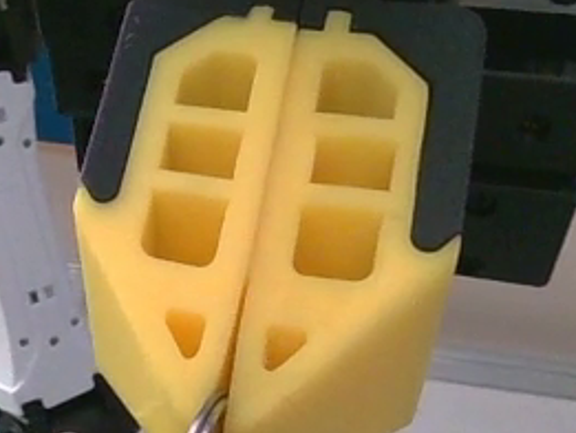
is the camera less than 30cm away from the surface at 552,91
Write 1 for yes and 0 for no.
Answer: 1
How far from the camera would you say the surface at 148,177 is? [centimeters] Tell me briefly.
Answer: Close to 11.6cm.
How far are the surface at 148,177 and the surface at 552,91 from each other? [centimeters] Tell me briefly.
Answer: Estimated: 7.6cm.
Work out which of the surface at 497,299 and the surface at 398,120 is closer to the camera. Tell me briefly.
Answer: It's the surface at 398,120.
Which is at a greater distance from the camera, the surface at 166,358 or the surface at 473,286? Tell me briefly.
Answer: The surface at 473,286 is more distant.
